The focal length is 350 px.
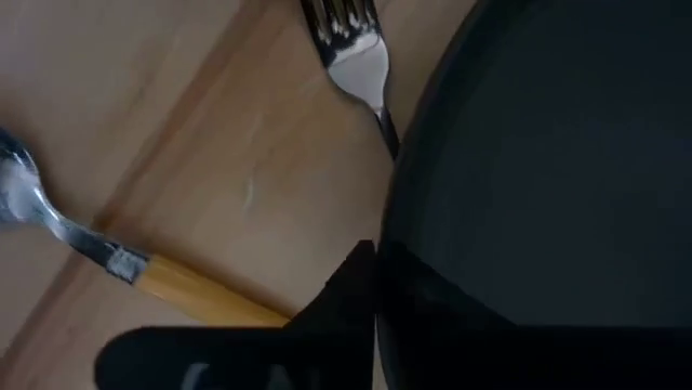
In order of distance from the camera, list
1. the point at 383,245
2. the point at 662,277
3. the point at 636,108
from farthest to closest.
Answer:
the point at 662,277 > the point at 636,108 > the point at 383,245

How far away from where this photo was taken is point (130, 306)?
123 millimetres

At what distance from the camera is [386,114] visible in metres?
0.118

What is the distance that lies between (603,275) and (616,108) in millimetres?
67

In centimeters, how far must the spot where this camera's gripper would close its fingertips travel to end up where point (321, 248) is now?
2.9

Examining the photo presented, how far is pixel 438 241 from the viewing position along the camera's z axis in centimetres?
12.1

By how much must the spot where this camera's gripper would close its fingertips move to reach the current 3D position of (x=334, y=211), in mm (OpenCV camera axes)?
(-15, -14, 18)

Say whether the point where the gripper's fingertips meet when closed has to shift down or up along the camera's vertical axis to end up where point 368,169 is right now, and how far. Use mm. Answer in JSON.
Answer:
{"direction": "up", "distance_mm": 29}

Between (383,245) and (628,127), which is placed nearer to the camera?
(383,245)

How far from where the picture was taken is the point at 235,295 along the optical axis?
12.8cm

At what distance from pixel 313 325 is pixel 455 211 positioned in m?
0.078

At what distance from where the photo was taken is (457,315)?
0.203 feet

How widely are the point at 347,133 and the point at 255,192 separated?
37mm

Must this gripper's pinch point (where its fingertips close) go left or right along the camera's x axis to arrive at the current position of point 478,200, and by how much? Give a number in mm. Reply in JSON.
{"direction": "right", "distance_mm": 35}

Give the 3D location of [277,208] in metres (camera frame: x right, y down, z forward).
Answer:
(-0.025, 0.003, 0.123)

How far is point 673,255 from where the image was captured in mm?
148

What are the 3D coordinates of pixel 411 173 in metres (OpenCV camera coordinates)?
(0.021, -0.008, 0.115)

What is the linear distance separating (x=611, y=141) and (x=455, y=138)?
0.064 metres

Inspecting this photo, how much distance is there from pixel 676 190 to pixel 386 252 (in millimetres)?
132

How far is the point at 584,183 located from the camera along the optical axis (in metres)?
0.131

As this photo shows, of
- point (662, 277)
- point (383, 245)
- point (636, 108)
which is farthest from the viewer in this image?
point (662, 277)

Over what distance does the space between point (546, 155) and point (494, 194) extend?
24mm

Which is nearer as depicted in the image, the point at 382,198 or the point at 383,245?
the point at 383,245

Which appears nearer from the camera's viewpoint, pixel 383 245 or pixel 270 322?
pixel 383 245

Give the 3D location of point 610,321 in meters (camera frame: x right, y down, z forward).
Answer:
(0.112, 0.052, 0.149)

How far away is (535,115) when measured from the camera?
0.120 metres

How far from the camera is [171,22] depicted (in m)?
0.098
